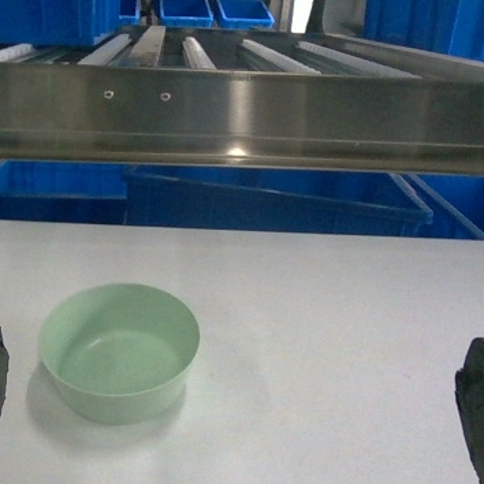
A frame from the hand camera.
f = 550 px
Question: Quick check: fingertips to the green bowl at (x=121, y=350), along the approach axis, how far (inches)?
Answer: About 10.4 in.

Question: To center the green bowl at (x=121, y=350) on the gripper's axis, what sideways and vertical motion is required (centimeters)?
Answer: 6.7 cm left; 24.6 cm down.

